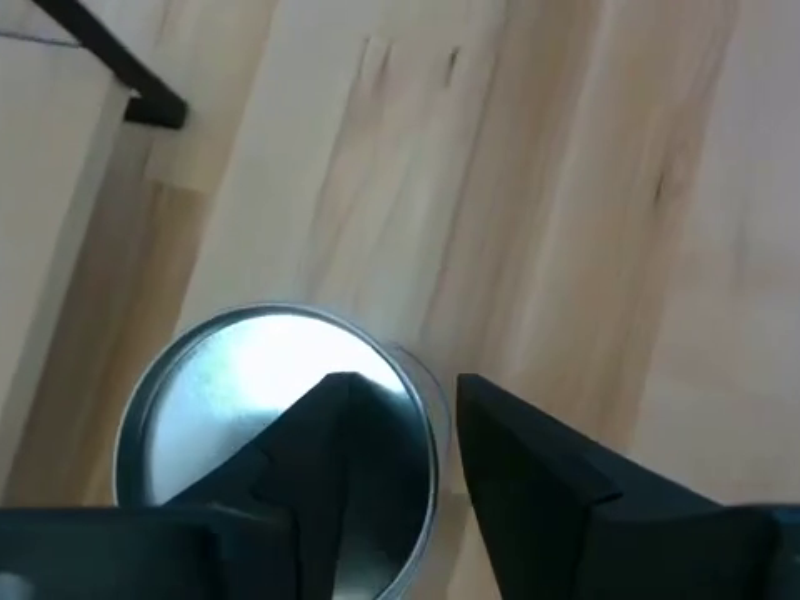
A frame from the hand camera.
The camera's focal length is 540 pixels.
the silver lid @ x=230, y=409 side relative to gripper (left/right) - left
